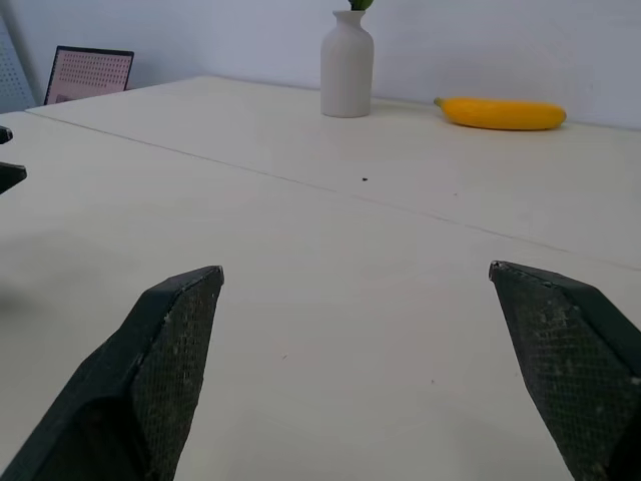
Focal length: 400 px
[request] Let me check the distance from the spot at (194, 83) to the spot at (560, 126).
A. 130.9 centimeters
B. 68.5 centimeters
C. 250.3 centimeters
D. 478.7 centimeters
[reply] B
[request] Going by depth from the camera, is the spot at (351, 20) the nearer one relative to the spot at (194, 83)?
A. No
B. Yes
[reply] B
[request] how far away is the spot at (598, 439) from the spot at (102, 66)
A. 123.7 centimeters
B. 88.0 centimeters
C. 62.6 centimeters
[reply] A
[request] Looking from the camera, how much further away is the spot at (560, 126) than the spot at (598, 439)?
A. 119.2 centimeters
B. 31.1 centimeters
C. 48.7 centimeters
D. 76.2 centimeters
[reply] C
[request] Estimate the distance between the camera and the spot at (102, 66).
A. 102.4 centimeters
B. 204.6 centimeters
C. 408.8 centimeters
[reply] A
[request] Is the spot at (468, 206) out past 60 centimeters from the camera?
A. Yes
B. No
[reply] B
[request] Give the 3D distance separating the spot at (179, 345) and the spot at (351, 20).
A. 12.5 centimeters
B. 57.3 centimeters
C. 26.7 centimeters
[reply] B
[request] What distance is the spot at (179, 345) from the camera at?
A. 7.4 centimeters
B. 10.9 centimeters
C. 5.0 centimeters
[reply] A
